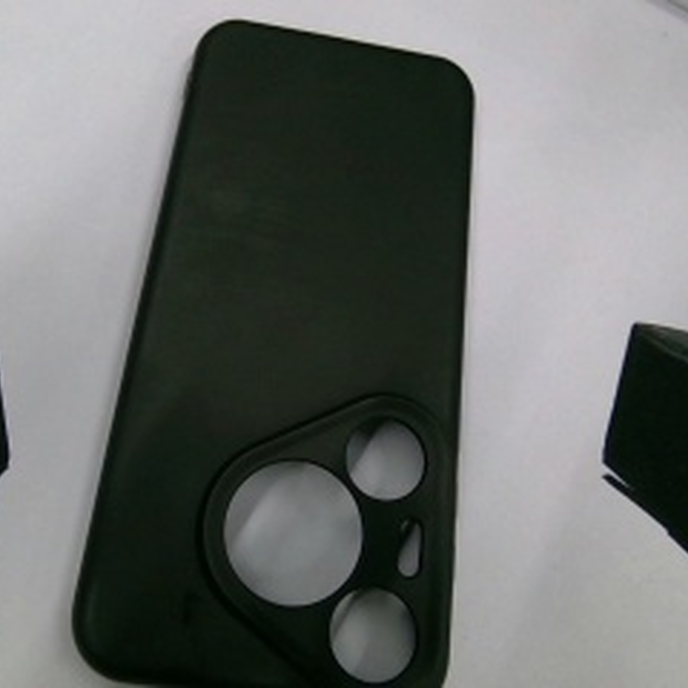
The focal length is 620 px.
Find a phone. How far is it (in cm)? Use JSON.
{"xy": [299, 336], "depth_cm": 14.3}
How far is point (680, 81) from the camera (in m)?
0.19
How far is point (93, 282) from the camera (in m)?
0.15
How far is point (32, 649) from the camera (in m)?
0.13
